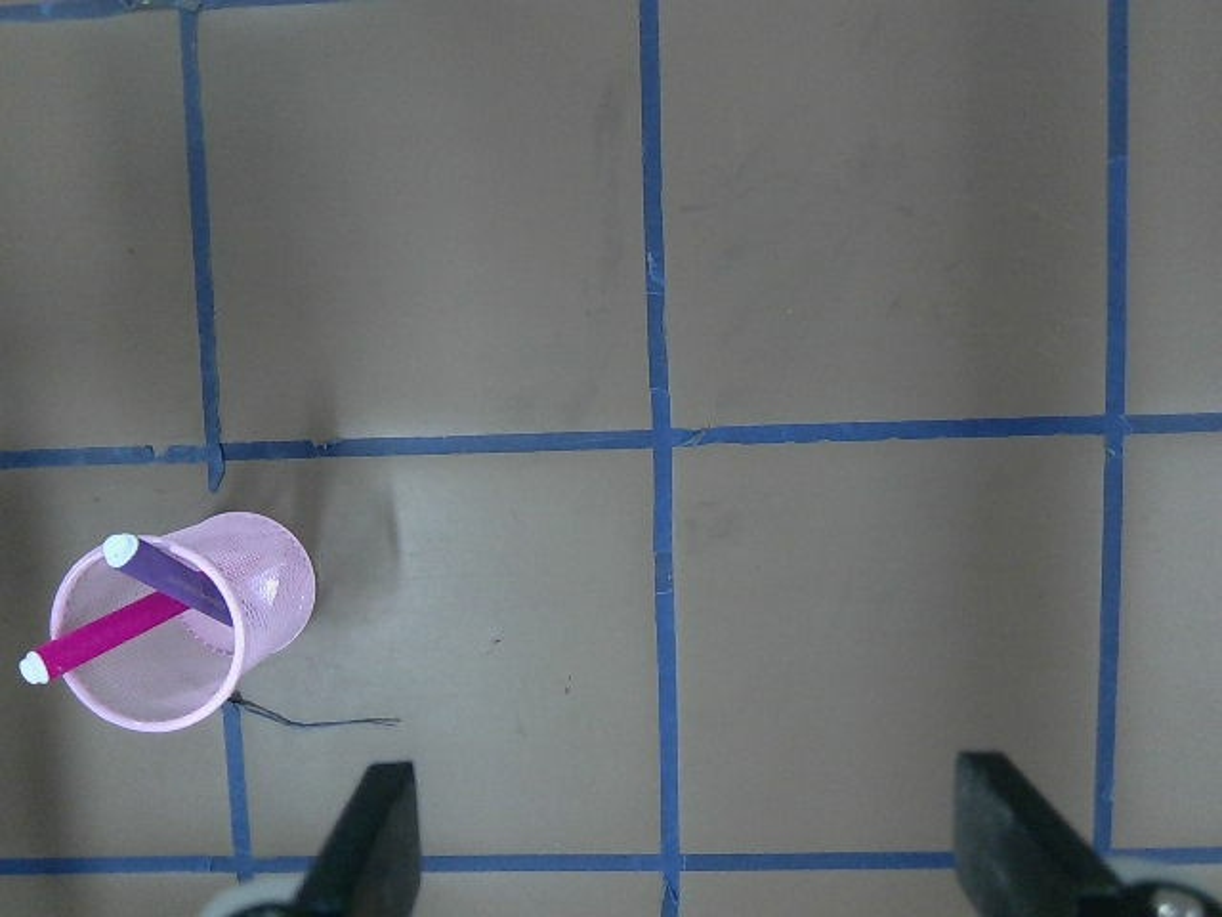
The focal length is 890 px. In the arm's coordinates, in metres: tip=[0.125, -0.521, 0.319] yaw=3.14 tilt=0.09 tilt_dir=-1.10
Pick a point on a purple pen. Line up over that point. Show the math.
Purple pen: at (138, 558)
Going straight down, the gripper lands at: (666, 548)
Gap right in the image ≈ -0.228 m
Gap up in the image ≈ 0.014 m
Image right, in the arm's axes = (cos(yaw), sin(yaw)) = (cos(3.14), sin(3.14)) = (-1.000, 0.002)
Image up, in the arm's axes = (-sin(yaw), cos(yaw)) = (-0.002, -1.000)
Move = gap right × image right + gap up × image up = -0.228 × (-1.000, 0.002) + 0.014 × (-0.002, -1.000) = (0.228, -0.014) m
Target = tip + move = (0.125, -0.521) + (0.228, -0.014) = (0.353, -0.535) m
Distance to move = √(0.228² + (-0.014)²) = 0.228 m
Already lined up (within 0.02 m)? 0.228 ≥ 0.02, so no
